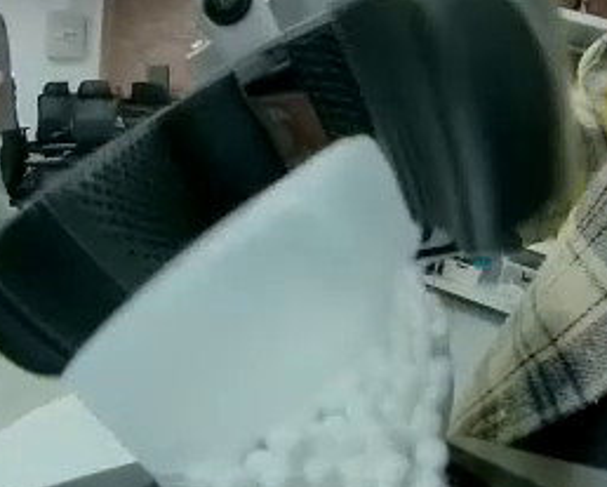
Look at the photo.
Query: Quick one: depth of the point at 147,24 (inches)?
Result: Approx. 153.0 in
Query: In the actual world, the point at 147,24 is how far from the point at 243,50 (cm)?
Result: Approx. 497.0 cm
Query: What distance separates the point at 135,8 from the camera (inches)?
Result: Approx. 155.8 in
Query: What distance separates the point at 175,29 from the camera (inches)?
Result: Approx. 144.4 in
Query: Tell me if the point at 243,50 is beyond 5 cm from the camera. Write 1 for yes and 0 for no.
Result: 1
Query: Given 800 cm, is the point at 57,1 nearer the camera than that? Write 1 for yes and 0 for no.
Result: 1
